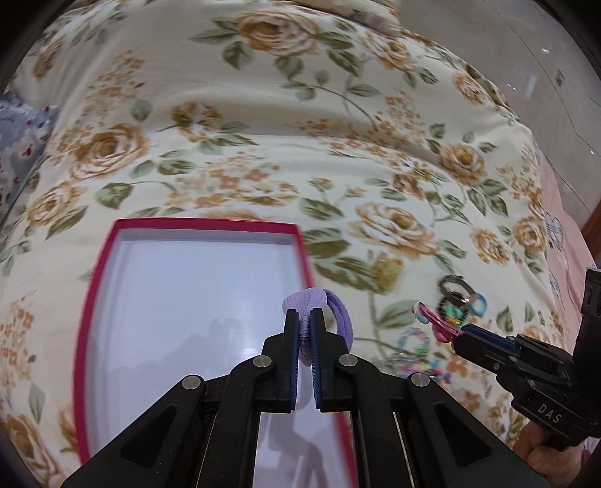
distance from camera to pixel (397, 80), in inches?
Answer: 15.3
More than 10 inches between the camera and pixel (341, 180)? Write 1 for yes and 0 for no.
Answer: 1
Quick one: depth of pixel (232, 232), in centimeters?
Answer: 24.5
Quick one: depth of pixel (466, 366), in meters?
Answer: 0.211
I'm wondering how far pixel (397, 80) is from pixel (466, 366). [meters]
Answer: 0.574
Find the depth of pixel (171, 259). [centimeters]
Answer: 21.4
